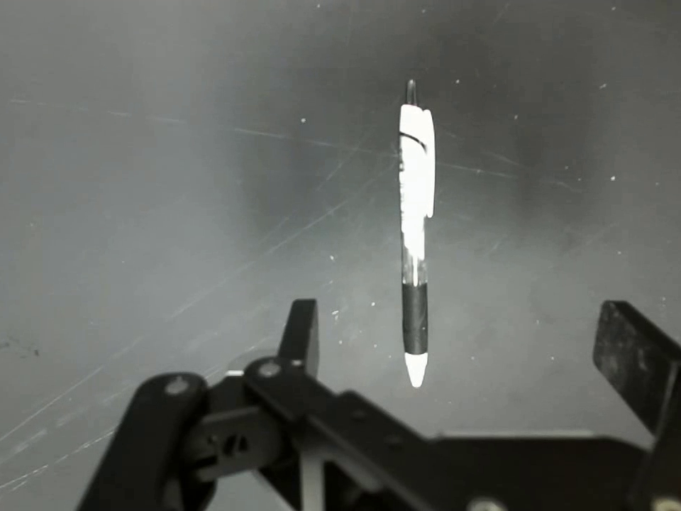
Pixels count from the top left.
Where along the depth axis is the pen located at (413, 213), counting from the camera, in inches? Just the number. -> 8.9
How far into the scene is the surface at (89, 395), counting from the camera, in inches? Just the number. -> 10.2
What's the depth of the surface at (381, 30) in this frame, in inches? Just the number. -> 8.1
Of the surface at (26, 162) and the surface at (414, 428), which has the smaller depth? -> surface at (26, 162)
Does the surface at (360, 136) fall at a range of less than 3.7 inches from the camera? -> No.
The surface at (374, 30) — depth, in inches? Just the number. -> 8.1
